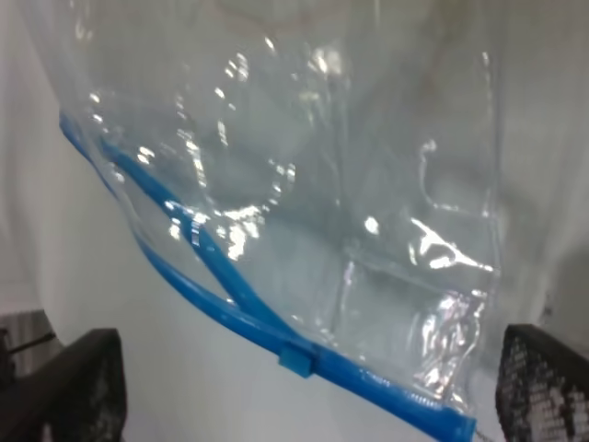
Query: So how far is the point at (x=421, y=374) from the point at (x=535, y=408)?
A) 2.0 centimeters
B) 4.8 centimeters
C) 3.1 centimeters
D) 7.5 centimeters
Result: B)
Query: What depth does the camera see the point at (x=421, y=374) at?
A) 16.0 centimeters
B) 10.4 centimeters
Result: A)
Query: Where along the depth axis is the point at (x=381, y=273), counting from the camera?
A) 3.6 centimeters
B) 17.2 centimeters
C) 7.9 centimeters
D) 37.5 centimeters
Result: B)
